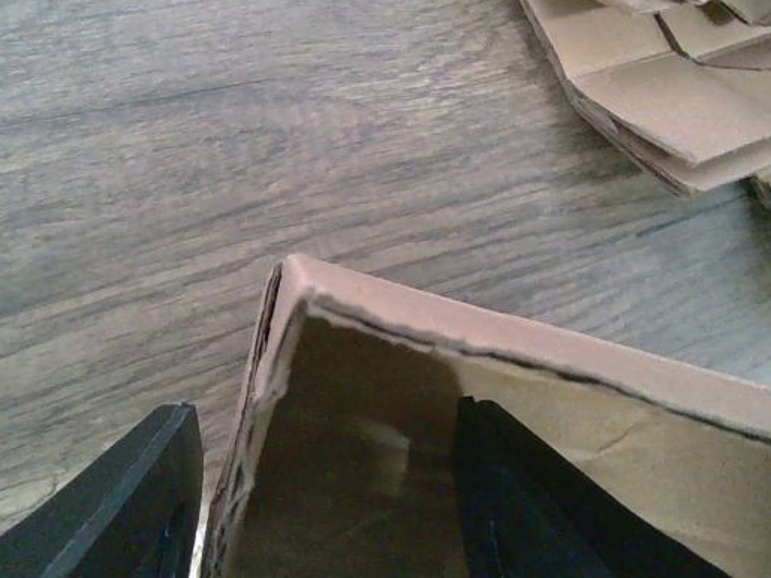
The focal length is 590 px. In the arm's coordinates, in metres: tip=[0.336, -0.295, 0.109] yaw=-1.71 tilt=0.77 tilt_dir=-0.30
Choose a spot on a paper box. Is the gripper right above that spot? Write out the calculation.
Paper box: pixel (559, 384)
Where the gripper would land: (328, 437)
Gap right in the image ≈ 0.036 m
Gap up in the image ≈ 0.008 m
Image right, in the arm's axes = (cos(yaw), sin(yaw)) = (cos(-1.71), sin(-1.71)) = (-0.139, -0.990)
Image up, in the arm's axes = (-sin(yaw), cos(yaw)) = (0.990, -0.139)
Move = gap right × image right + gap up × image up = 0.036 × (-0.139, -0.990) + 0.008 × (0.990, -0.139) = (0.003, -0.037) m
Goal = tip + move = (0.336, -0.295) + (0.003, -0.037) = (0.339, -0.332) m
Length of the move = √(0.003² + (-0.037)²) = 0.037 m
Lined up (within 0.02 m)? 0.037 ≥ 0.02, so no
